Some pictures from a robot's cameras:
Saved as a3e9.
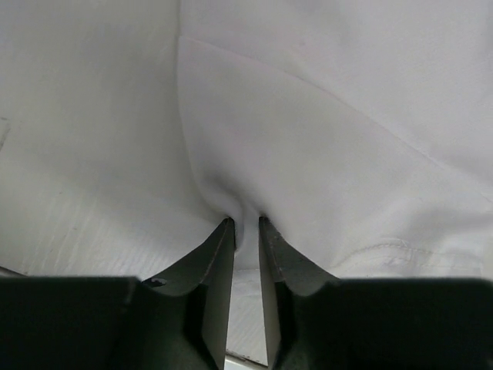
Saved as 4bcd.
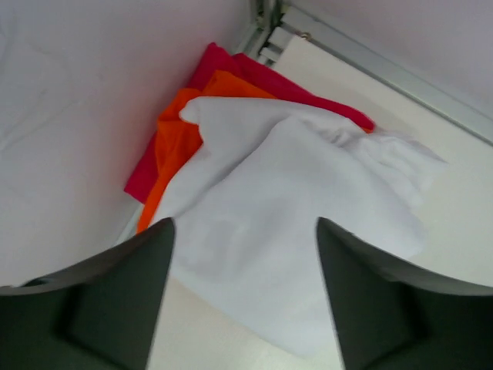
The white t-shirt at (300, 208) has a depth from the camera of 10 inches.
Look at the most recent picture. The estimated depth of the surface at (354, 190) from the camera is 10 inches.
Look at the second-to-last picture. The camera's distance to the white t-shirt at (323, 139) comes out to 6 inches.
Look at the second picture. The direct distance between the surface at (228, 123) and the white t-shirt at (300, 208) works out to 4 inches.
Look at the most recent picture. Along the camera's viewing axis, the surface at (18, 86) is 5 inches out.
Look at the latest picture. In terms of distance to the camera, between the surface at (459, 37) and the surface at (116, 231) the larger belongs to the surface at (116, 231).
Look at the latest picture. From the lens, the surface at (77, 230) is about 10 inches away.
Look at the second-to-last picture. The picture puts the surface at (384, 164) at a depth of 6 inches.
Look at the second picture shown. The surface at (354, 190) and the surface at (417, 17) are 6 inches apart.
